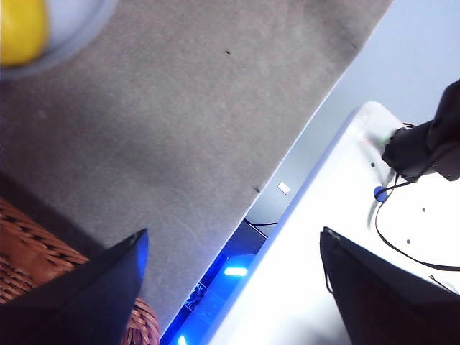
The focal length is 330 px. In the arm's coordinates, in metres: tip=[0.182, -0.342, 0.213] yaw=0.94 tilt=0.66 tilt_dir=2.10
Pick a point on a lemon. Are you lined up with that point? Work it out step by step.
Lemon: at (24, 18)
Where the gripper would land if it went straight down: (174, 247)
Offset right in the image ~ -0.121 m
Offset up in the image ~ 0.154 m
Image right, in the arm's axes = (cos(yaw), sin(yaw)) = (cos(0.94), sin(0.94)) = (0.590, 0.808)
Image up, in the arm's axes = (-sin(yaw), cos(yaw)) = (-0.808, 0.590)
Move = offset right * image right + offset up * image up = -0.121 * (0.590, 0.808) + 0.154 * (-0.808, 0.590) = (-0.196, -0.007) m
New position = tip + move = (0.182, -0.342) + (-0.196, -0.007) = (-0.014, -0.349) m
Length of the move = sqrt((-0.196)**2 + (-0.007)**2) = 0.196 m
Lined up (within 0.02 m)? 0.196 >= 0.02, so no
